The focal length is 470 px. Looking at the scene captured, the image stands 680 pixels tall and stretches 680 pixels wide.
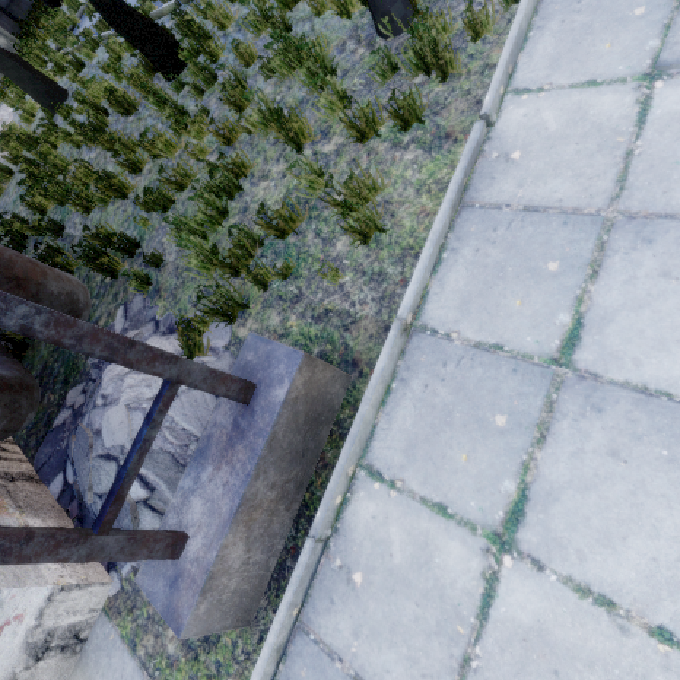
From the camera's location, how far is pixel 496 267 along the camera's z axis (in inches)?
121

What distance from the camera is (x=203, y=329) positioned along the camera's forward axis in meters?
4.56

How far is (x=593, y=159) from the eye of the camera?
2.93 meters

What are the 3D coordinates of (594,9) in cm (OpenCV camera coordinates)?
(190, -248, 326)

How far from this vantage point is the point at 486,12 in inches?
143

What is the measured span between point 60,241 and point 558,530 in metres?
8.18

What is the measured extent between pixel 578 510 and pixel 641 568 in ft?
1.05

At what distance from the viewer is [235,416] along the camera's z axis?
3.14 metres

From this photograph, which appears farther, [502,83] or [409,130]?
[409,130]

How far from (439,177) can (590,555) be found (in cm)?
264

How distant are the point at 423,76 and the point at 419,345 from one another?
2584 millimetres

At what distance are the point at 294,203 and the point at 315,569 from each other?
2891 mm

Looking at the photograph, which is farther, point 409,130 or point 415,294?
point 409,130

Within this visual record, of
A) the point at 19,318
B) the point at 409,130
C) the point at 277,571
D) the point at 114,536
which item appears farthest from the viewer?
the point at 409,130

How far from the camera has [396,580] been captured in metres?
2.85

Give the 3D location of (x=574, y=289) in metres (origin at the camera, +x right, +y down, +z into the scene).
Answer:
(1.38, -0.31, 2.76)

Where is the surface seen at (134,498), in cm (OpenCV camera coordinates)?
(-168, 126, 396)

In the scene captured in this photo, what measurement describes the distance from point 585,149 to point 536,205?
47 centimetres

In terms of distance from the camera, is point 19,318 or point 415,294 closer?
point 19,318

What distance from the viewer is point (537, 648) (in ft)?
7.83

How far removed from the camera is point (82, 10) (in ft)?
43.6

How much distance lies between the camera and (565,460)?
8.34 feet

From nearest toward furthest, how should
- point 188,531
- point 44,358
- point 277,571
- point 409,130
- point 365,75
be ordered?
1. point 188,531
2. point 277,571
3. point 409,130
4. point 365,75
5. point 44,358
